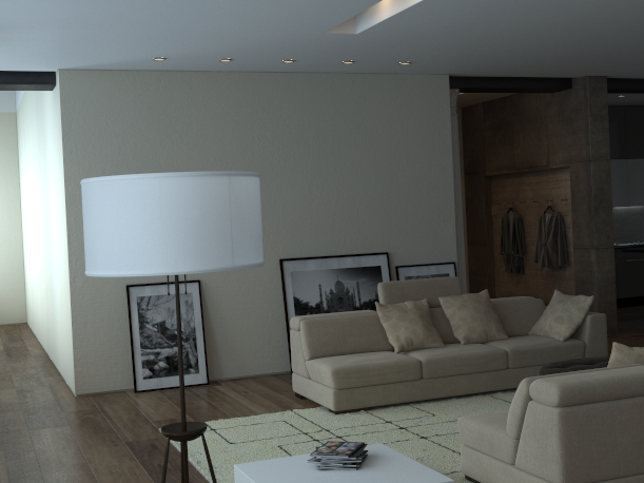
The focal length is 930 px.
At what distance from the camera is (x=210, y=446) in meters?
6.38

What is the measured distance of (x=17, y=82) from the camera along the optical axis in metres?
8.69

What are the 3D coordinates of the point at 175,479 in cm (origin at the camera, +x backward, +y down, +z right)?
(-567, 143, -88)

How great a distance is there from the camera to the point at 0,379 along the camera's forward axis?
985 cm

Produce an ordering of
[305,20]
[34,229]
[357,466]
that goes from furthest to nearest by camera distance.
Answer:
[34,229], [305,20], [357,466]

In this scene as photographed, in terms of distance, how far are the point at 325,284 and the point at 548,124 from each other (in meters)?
3.83

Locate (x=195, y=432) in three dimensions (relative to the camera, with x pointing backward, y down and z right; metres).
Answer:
(-3.67, 0.75, -0.49)

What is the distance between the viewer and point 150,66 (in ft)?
28.4

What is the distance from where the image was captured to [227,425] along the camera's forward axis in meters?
7.00

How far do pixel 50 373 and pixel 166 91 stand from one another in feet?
11.1

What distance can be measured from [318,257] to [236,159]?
1285 millimetres

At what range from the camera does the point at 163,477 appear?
366cm

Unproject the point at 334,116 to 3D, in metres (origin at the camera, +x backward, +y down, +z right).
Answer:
(-9.50, -1.27, 0.13)

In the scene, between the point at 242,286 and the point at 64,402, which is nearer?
the point at 64,402

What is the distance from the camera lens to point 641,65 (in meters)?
9.99

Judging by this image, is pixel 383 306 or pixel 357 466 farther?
pixel 383 306

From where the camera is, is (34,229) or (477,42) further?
(34,229)

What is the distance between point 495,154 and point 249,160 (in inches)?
178

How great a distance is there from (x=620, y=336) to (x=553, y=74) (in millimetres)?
3089

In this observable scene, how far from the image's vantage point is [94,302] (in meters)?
8.68

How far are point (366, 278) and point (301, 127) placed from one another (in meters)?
1.68

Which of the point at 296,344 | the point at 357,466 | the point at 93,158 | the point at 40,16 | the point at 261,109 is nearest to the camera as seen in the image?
the point at 357,466

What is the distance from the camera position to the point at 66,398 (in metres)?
8.57
